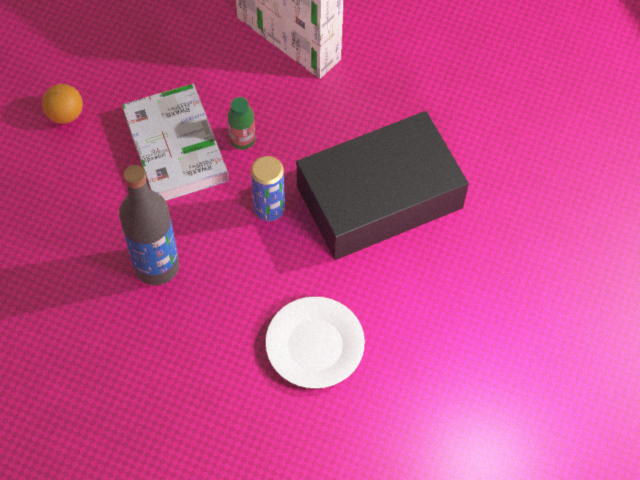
How much more remote from the camera is the spot at pixel (603, 79) than the bottle @ (148, 230), in m? Just the number.

0.36

The book @ (175, 142) to the can @ (268, 188), how far, in m? Just the number.

0.23

How much distance separates the camera from the plate @ (315, 342), in m? Just the number.

2.04

Is the book @ (175, 142) out past 3.3 meters from the camera?

no

Depth estimate for the can @ (268, 188), please. Measure in m. Just the number.

2.04

